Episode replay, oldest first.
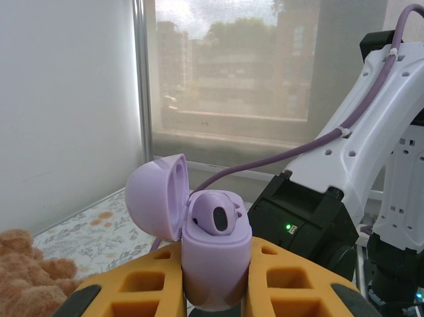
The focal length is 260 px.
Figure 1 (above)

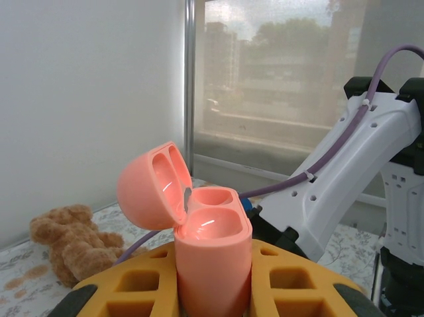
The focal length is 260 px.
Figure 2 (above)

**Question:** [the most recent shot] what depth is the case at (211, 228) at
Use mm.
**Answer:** In camera coordinates, the case at (211, 228) has a depth of 73 millimetres.

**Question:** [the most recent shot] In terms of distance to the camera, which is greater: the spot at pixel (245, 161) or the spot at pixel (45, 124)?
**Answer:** Between the spot at pixel (245, 161) and the spot at pixel (45, 124), the greater distance from the camera belongs to the spot at pixel (245, 161).

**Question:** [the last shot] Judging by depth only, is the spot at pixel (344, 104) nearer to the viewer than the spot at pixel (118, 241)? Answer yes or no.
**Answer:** No.

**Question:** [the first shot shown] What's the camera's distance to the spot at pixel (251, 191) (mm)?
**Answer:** Relative to the camera, the spot at pixel (251, 191) sits at a depth of 927 millimetres.

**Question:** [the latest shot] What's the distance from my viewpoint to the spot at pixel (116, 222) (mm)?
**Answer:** The spot at pixel (116, 222) has a depth from the camera of 735 millimetres.

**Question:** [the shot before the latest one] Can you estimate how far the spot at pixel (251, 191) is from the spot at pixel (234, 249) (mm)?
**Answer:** The distance from the spot at pixel (234, 249) to the spot at pixel (251, 191) is 876 millimetres.

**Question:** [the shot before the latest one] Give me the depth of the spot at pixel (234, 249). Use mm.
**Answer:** The spot at pixel (234, 249) is at a depth of 67 millimetres.

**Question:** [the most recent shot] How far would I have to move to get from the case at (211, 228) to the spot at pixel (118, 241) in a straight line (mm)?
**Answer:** A straight line from the case at (211, 228) to the spot at pixel (118, 241) would be 605 millimetres long.

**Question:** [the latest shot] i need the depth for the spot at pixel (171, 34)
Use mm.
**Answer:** The photo places the spot at pixel (171, 34) at a depth of 941 millimetres.

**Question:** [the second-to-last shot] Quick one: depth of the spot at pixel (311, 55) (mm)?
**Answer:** Relative to the camera, the spot at pixel (311, 55) sits at a depth of 739 millimetres.

